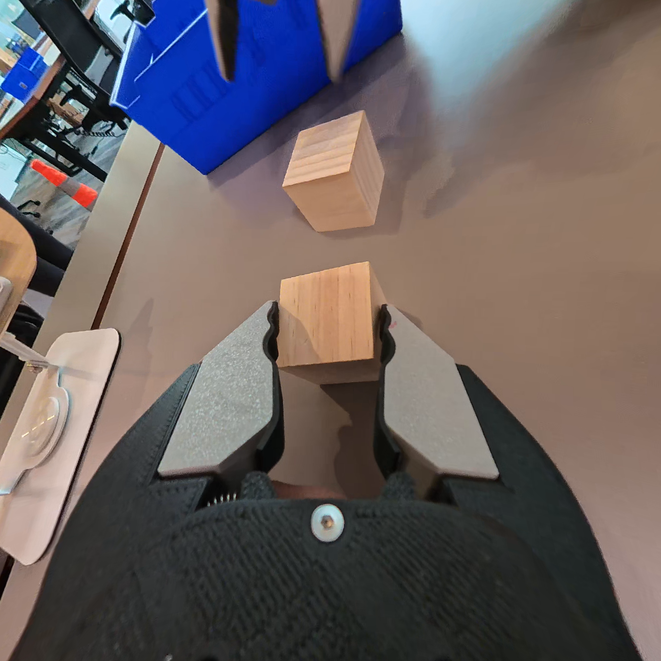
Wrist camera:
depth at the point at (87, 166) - 225.2 cm
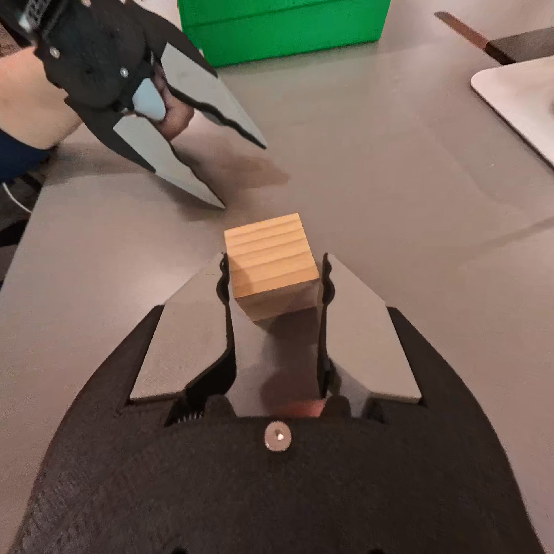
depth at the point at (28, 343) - 19.0 cm
